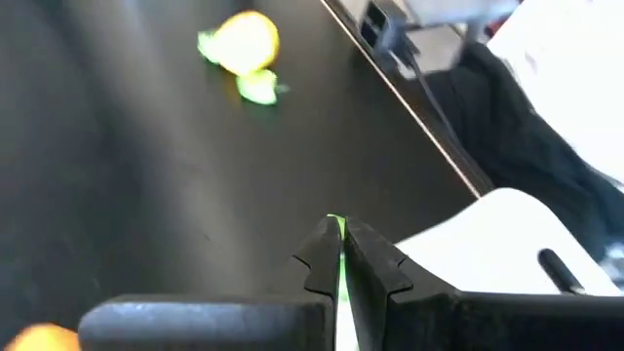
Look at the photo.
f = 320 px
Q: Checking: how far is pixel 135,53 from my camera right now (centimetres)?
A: 31.5 cm
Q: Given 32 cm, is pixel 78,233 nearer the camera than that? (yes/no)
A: yes
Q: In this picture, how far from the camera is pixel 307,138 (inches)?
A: 11.4 in
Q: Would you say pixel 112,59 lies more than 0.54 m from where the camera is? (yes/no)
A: no
